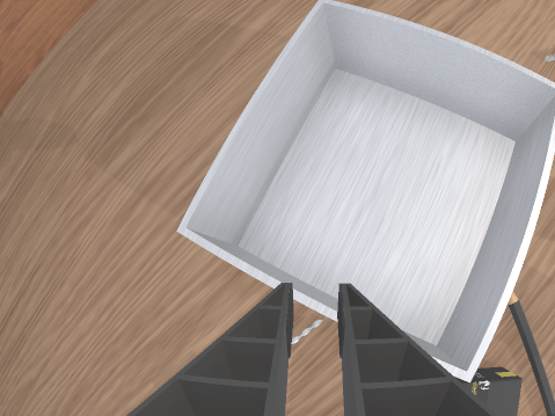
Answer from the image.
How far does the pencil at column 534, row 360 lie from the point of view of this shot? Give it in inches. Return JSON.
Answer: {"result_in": 7.1}
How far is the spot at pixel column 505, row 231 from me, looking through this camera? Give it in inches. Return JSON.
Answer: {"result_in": 6.9}
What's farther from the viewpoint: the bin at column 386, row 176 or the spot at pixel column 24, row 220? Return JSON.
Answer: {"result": "spot at pixel column 24, row 220"}
